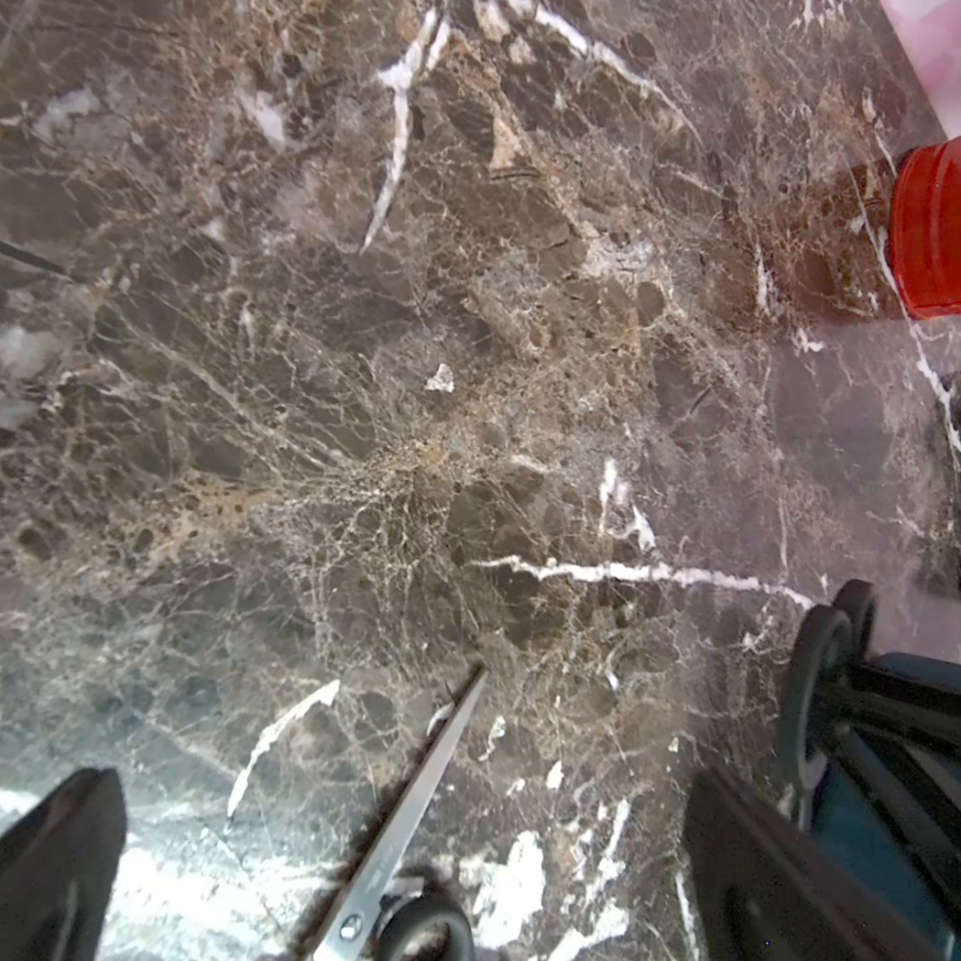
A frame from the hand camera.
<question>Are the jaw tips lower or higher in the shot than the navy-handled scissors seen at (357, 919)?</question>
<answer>In the shot, the jaw tips appear higher than the navy-handled scissors seen at (357, 919).</answer>
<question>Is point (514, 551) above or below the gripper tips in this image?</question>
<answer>Point (514, 551) appears above the gripper tips in the image.</answer>
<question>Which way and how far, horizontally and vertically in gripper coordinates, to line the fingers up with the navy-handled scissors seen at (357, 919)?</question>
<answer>Shift 1.3 centimeters left and 11.0 centimeters down.</answer>
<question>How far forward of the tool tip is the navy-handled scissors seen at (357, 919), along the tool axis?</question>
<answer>4.3 centimeters ahead.</answer>
